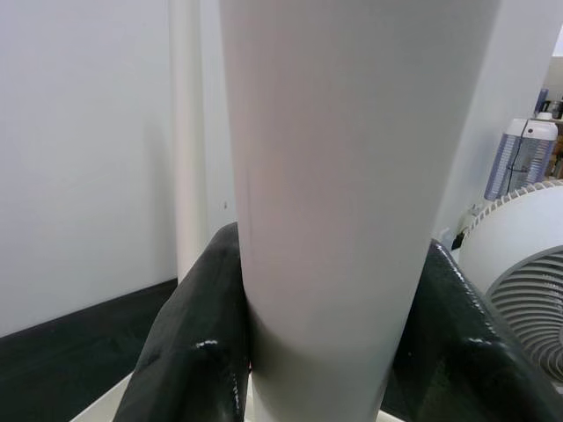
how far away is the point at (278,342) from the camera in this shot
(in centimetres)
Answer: 6.2
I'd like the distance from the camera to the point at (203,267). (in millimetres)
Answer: 65
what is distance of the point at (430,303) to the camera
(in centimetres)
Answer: 6.0
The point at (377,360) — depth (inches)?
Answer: 2.5
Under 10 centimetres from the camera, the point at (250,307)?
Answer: Yes
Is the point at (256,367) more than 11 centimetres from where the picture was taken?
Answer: No
